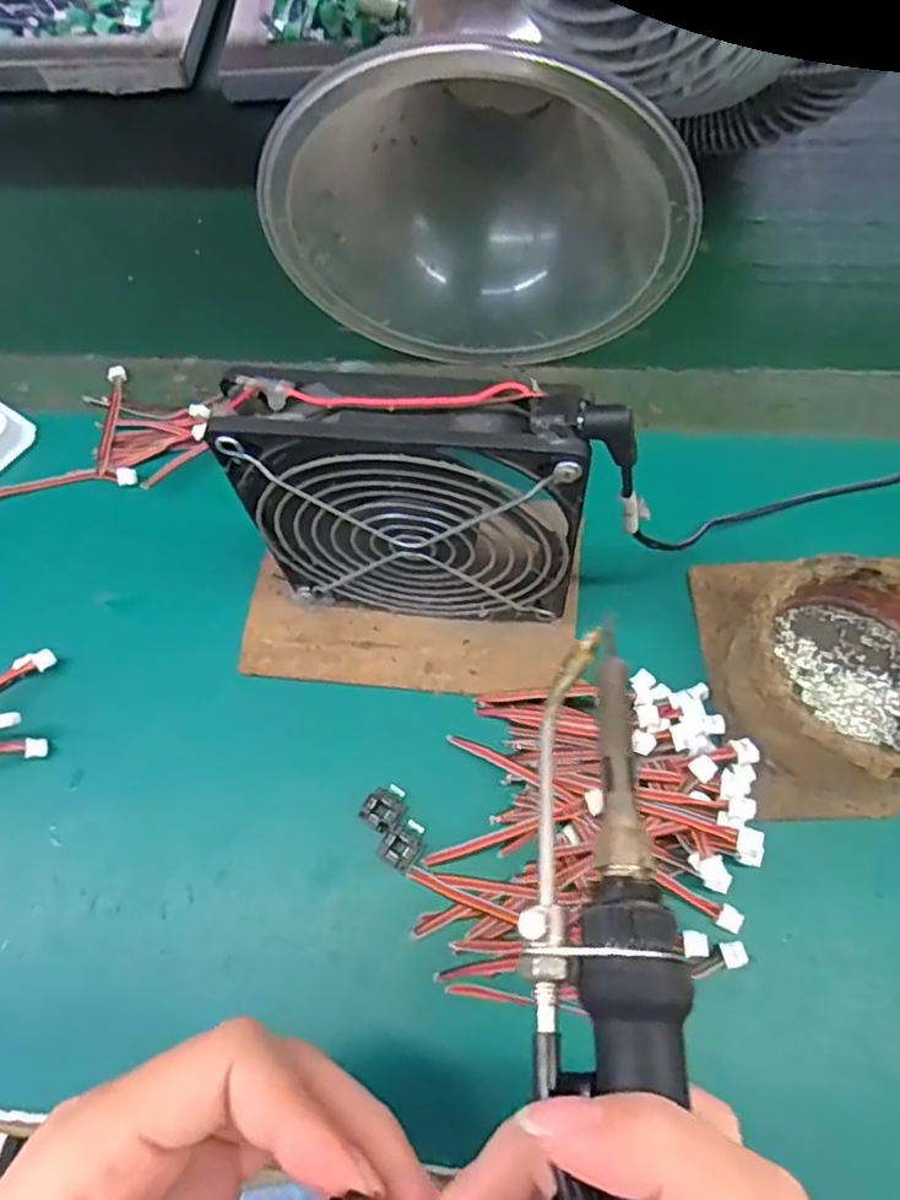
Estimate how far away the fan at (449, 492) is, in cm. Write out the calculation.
Edge pixels: (223, 471), (638, 501)
Actual size ~ 15.4 cm
Size in pixels = sqrt((638 - 223)**2 + (501 - 471)**2) = 416 px
Focal length ~ 730 px
Depth = focal length * actual size / size in pixels = 730 * 15.4 / 416 = 27.0 cm
